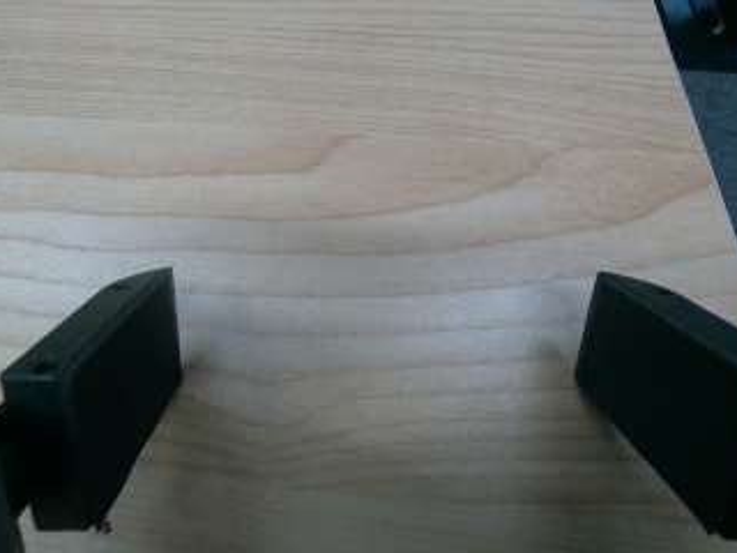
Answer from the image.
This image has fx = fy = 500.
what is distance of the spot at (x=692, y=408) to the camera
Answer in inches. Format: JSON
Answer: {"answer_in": 3.2}
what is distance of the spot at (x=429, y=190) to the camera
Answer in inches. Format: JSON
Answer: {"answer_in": 5.9}
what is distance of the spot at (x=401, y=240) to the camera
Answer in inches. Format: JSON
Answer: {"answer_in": 5.6}
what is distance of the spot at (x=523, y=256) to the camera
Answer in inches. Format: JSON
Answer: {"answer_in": 5.7}
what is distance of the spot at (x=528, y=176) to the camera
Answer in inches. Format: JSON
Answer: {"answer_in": 6.1}
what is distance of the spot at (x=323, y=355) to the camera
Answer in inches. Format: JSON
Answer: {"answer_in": 5.0}
